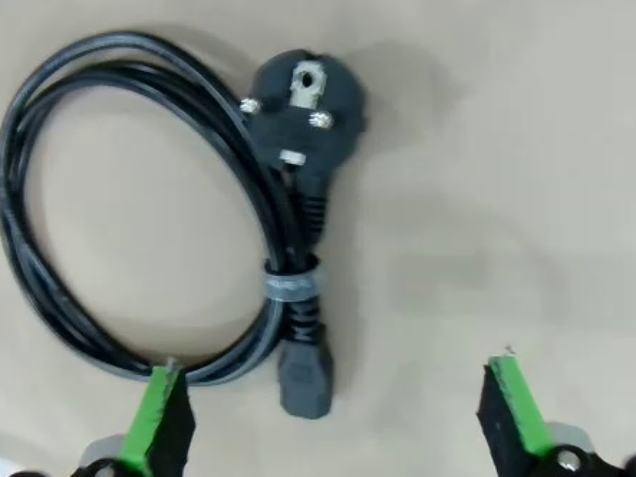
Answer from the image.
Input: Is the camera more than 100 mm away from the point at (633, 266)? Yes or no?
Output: yes
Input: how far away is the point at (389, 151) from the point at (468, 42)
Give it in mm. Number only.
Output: 47
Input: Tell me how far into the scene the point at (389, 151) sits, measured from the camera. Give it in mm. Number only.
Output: 179
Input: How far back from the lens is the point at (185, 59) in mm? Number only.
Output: 173
